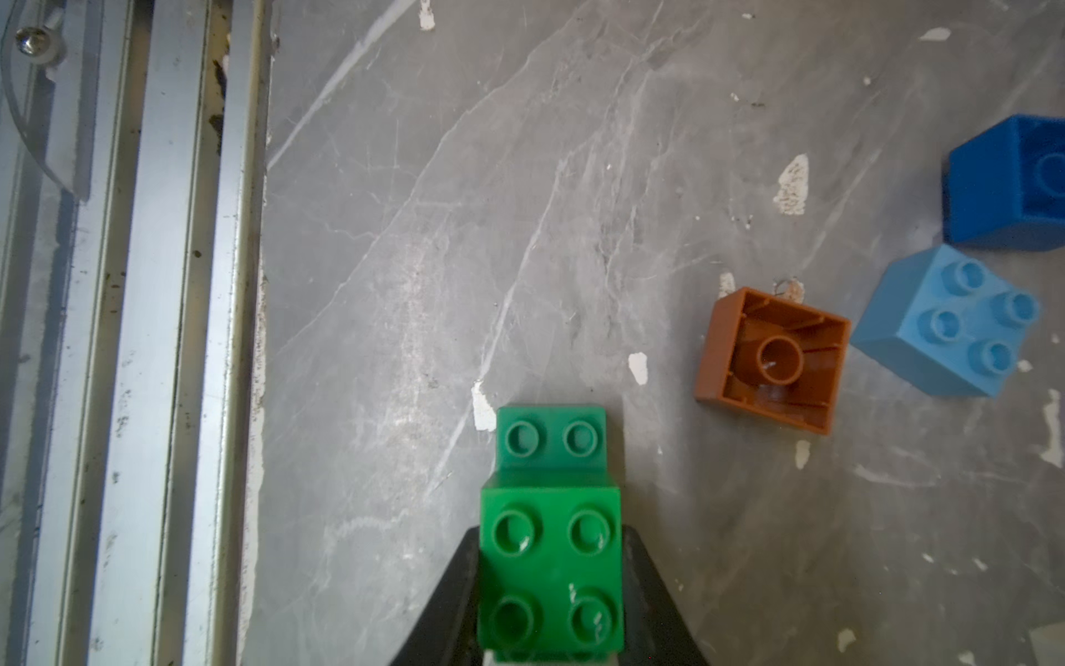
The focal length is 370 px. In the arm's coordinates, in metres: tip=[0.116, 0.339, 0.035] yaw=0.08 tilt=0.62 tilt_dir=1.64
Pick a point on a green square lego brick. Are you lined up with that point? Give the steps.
Green square lego brick: pixel (550, 571)
Where the gripper would land, going straight down: (546, 548)
Error right in the picture ~ 0.001 m
Error up in the picture ~ 0.001 m
Picture right, in the arm's axes = (cos(yaw), sin(yaw)) = (cos(0.08), sin(0.08)) = (0.997, 0.080)
Picture up, in the arm's axes = (-sin(yaw), cos(yaw)) = (-0.080, 0.997)
Move = error right * picture right + error up * picture up = 0.001 * (0.997, 0.080) + 0.001 * (-0.080, 0.997) = (0.001, 0.001) m
Goal = tip + move = (0.116, 0.339) + (0.001, 0.001) = (0.117, 0.340) m
Length of the move = sqrt(0.001**2 + 0.001**2) = 0.001 m
Lined up (within 0.02 m)? 0.001 < 0.02, so yes
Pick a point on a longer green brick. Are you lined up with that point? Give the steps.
Longer green brick: pixel (550, 437)
Where the gripper would land, going straight down: (546, 548)
Error right in the picture ~ 0.001 m
Error up in the picture ~ 0.025 m
Picture right, in the arm's axes = (cos(yaw), sin(yaw)) = (cos(0.08), sin(0.08)) = (0.997, 0.080)
Picture up, in the arm's axes = (-sin(yaw), cos(yaw)) = (-0.080, 0.997)
Move = error right * picture right + error up * picture up = 0.001 * (0.997, 0.080) + 0.025 * (-0.080, 0.997) = (-0.001, 0.025) m
Goal = tip + move = (0.116, 0.339) + (-0.001, 0.025) = (0.115, 0.364) m
Length of the move = sqrt((-0.001)**2 + 0.025**2) = 0.025 m
Lined up (within 0.02 m)? 0.025 >= 0.02, so no
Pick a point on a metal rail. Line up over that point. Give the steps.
Metal rail: pixel (161, 289)
Where the gripper would land, going straight down: (546, 548)
Error right in the picture ~ -0.133 m
Error up in the picture ~ 0.069 m
Picture right, in the arm's axes = (cos(yaw), sin(yaw)) = (cos(0.08), sin(0.08)) = (0.997, 0.080)
Picture up, in the arm's axes = (-sin(yaw), cos(yaw)) = (-0.080, 0.997)
Move = error right * picture right + error up * picture up = -0.133 * (0.997, 0.080) + 0.069 * (-0.080, 0.997) = (-0.138, 0.058) m
Goal = tip + move = (0.116, 0.339) + (-0.138, 0.058) = (-0.022, 0.397) m
Length of the move = sqrt((-0.138)**2 + 0.058**2) = 0.150 m
Lined up before the move (within 0.02 m)? 0.150 >= 0.02, so no
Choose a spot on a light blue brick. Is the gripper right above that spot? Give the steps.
Light blue brick: pixel (951, 323)
Where the gripper would land, going straight down: (546, 548)
Error right in the picture ~ 0.120 m
Error up in the picture ~ 0.057 m
Picture right, in the arm's axes = (cos(yaw), sin(yaw)) = (cos(0.08), sin(0.08)) = (0.997, 0.080)
Picture up, in the arm's axes = (-sin(yaw), cos(yaw)) = (-0.080, 0.997)
Move = error right * picture right + error up * picture up = 0.120 * (0.997, 0.080) + 0.057 * (-0.080, 0.997) = (0.115, 0.066) m
Goal = tip + move = (0.116, 0.339) + (0.115, 0.066) = (0.231, 0.405) m
Length of the move = sqrt(0.115**2 + 0.066**2) = 0.133 m
Lined up (within 0.02 m)? 0.133 >= 0.02, so no
